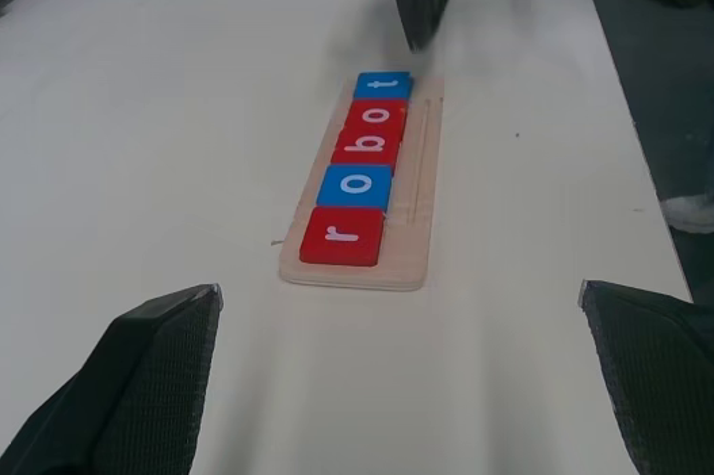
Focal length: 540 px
Prompt: Is the red block near (344, 236) too wide to fit between the fingers when they open to 8 centimeters?
Response: no

Prompt: How do I get the wooden tray near (404, 256) to the location of the red block near (344, 236)? Answer in camera directions: left/right, up/down, forward/back. Answer in cm.
Response: left 2.4 centimeters, up 0.8 centimeters, forward 0.5 centimeters

